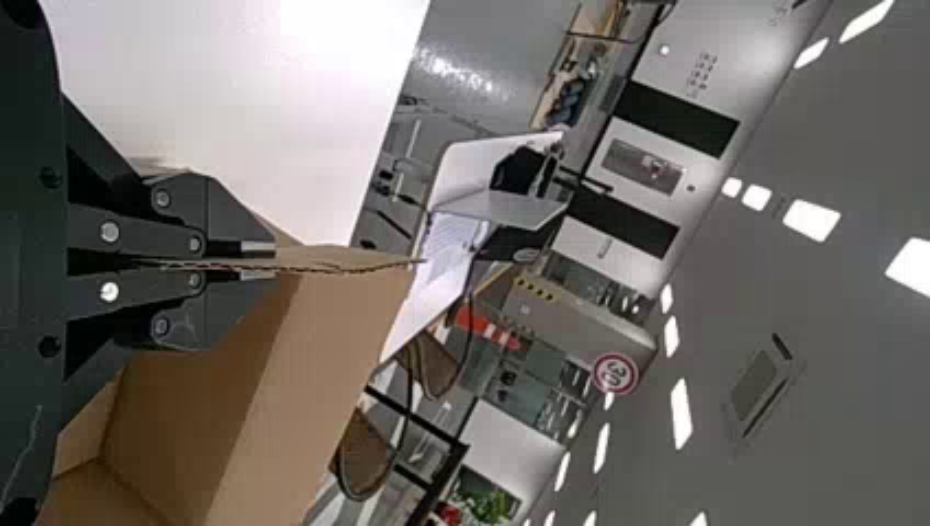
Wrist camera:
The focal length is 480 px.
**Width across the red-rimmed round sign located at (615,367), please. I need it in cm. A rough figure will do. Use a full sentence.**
Edge to edge, the red-rimmed round sign located at (615,367) spans 46 cm.

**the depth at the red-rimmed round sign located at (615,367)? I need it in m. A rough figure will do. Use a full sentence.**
From where the picture was taken, the red-rimmed round sign located at (615,367) is about 5.07 m away.

